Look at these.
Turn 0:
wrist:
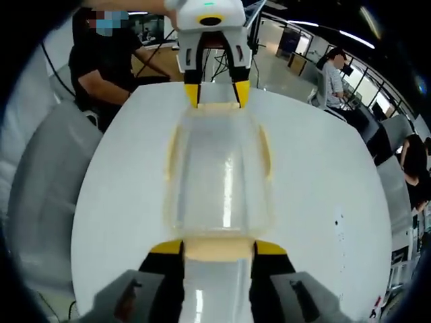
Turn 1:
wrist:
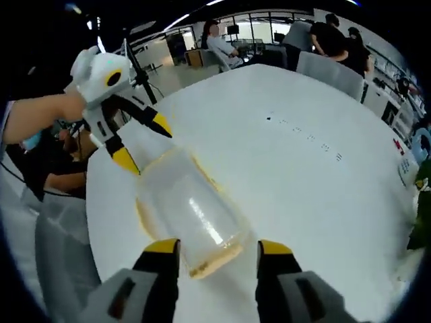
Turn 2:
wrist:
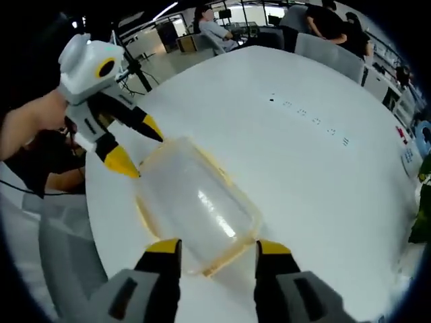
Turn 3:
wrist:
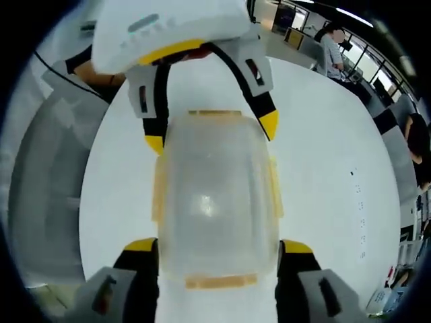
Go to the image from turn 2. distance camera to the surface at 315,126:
24.4 cm
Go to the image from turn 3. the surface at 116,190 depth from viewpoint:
18.6 cm
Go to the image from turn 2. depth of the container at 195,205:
22.5 cm
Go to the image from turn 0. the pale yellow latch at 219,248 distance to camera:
10.6 cm
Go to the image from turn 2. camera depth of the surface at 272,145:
24.6 cm
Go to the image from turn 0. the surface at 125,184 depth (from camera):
22.7 cm
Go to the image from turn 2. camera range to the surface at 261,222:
19.0 cm
